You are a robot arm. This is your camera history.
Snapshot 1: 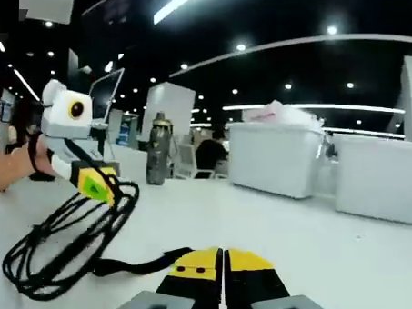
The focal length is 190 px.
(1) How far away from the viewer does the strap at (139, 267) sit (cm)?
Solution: approximately 17.7 centimetres
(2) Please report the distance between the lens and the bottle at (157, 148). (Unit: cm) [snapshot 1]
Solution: approximately 62.6 centimetres
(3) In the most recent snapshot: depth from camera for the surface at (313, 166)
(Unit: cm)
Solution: approximately 63.3 centimetres
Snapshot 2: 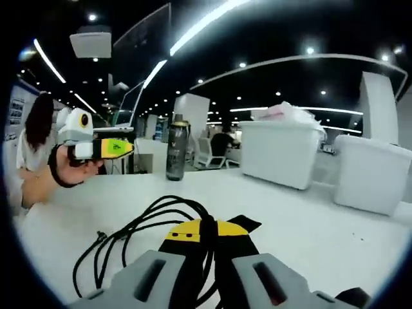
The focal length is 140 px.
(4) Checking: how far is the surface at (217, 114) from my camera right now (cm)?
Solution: approximately 564.8 centimetres
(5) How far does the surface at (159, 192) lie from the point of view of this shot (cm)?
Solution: approximately 35.6 centimetres
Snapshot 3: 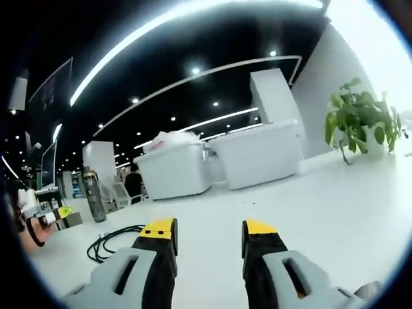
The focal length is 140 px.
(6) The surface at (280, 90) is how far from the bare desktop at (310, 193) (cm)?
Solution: approximately 275.4 centimetres
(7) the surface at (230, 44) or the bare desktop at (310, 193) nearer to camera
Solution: the bare desktop at (310, 193)
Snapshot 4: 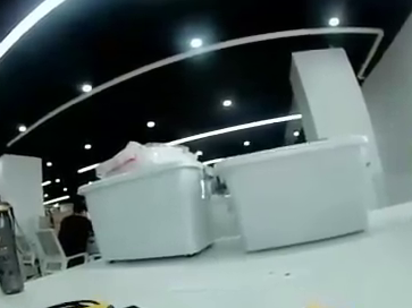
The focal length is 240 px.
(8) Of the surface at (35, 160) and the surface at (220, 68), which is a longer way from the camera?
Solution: the surface at (35, 160)
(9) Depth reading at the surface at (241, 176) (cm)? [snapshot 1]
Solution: approximately 81.7 centimetres
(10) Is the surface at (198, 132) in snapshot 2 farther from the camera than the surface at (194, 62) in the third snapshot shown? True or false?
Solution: true
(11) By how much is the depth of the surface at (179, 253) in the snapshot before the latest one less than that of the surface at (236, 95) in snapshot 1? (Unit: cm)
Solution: 518.9 centimetres
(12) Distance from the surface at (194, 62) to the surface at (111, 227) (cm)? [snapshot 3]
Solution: approximately 287.0 centimetres
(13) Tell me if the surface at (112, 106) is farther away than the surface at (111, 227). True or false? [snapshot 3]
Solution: true
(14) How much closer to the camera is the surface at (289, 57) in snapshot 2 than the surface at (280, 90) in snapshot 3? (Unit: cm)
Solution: 59.5 centimetres
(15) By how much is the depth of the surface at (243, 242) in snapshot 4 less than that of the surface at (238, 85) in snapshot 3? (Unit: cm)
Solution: 292.7 centimetres
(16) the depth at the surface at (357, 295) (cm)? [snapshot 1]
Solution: approximately 11.5 centimetres
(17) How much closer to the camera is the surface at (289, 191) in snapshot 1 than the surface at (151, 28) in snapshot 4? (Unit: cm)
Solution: 182.0 centimetres
